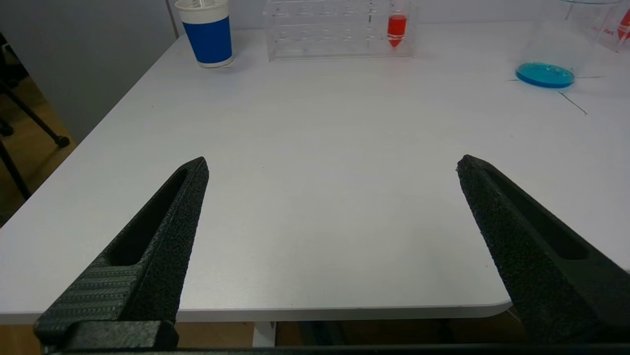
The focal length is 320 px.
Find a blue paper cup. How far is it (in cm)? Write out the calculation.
Location: (213, 36)
Edges: (187, 34), (230, 31)
Apparent size = √((230 - 187)² + (34 - 31)²) = 43 px
True size ≈ 6.6 cm
Depth = focal length × true size / apparent size = 320 × 6.6 / 43 = 49.1 cm
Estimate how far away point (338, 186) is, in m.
0.30
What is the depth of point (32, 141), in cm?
174.8
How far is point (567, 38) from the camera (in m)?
0.41
